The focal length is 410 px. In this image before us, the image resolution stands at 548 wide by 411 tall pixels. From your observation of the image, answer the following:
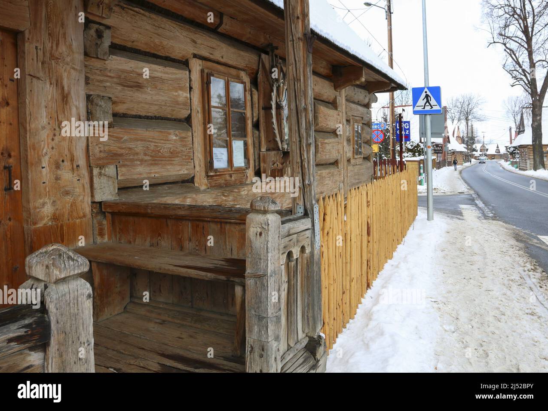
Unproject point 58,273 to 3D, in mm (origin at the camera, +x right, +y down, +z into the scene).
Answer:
(-736, 231, 1403)

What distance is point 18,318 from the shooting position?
1332mm

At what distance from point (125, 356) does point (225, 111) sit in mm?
3064

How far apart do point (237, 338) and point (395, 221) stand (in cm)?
617

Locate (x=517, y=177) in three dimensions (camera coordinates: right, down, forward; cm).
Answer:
(1957, -226, 3286)

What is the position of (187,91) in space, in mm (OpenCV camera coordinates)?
(-924, -1216, 4375)

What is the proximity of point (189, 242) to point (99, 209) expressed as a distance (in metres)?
0.87

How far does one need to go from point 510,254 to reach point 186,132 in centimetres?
647

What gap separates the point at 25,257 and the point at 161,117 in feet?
6.02

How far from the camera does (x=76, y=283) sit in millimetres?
1494

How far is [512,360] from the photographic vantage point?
3769mm

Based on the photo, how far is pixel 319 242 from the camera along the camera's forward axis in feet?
11.2

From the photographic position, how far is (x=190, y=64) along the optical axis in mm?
4410

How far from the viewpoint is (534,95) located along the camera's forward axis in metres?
33.4

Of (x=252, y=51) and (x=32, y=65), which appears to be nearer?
(x=32, y=65)

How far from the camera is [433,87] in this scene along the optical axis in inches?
439

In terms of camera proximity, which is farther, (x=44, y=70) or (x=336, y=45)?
(x=336, y=45)

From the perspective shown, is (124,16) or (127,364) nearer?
(127,364)

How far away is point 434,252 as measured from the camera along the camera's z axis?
799 cm

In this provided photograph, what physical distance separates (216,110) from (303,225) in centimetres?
234

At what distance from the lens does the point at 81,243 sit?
3363 millimetres
